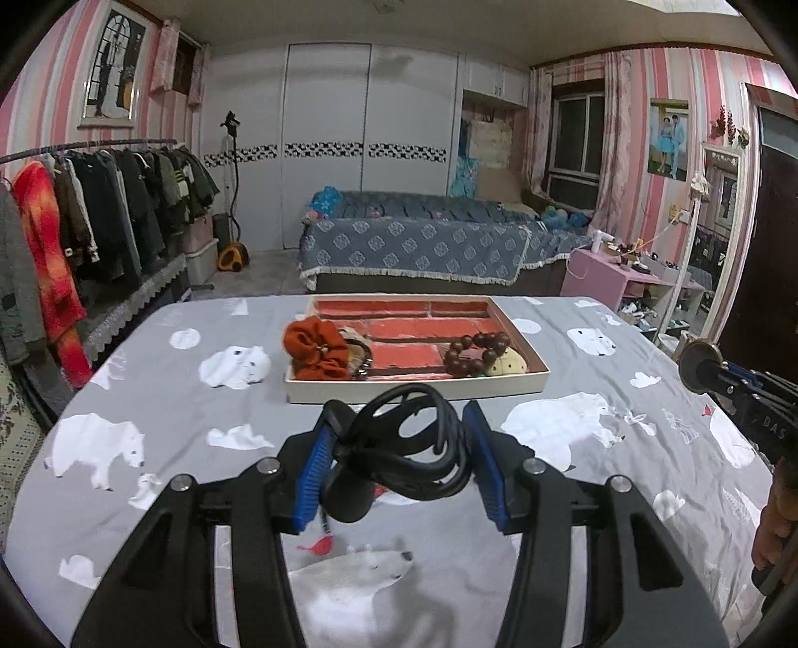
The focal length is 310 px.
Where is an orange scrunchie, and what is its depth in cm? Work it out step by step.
Pixel: (314, 343)
Edges: (314, 316), (317, 380)
Span in pixels = sqrt((317 - 314)**2 + (380 - 316)**2) = 64 px
Actual span ~ 7.7 cm
Depth = focal length * actual span / span in pixels = 310 * 7.7 / 64 = 37.3 cm
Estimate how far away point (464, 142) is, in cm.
320.8
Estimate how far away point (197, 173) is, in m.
1.81
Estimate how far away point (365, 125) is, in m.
2.86
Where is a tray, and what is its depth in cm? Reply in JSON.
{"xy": [311, 392], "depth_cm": 33.6}
